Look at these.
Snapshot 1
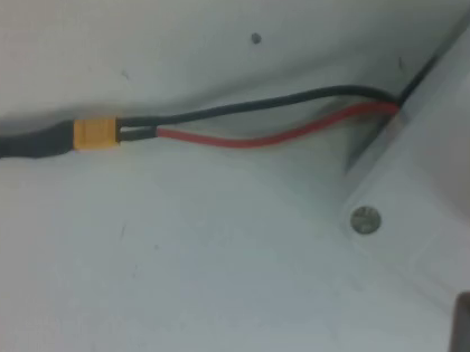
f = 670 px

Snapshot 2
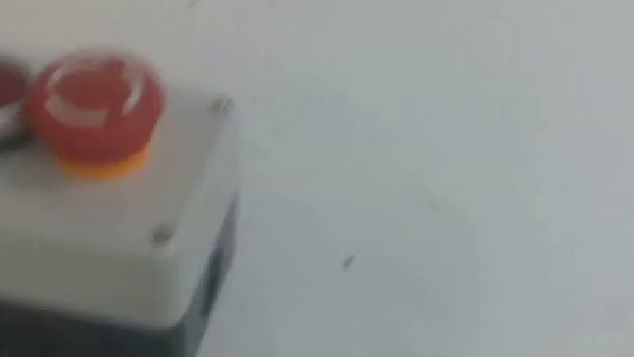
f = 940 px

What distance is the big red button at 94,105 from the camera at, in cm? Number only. 27.1
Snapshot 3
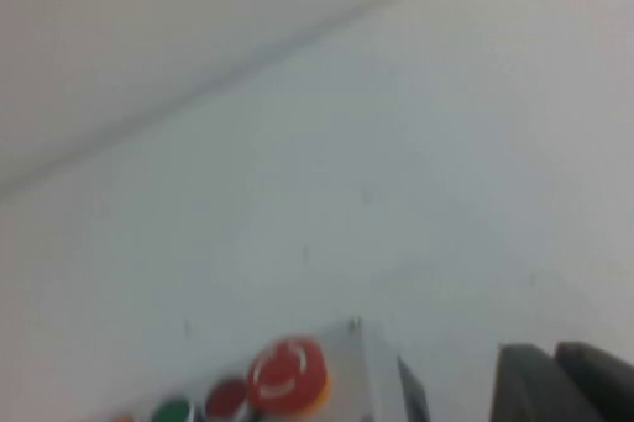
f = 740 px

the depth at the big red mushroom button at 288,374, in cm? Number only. 32.4
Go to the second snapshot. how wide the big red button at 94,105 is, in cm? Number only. 3.8
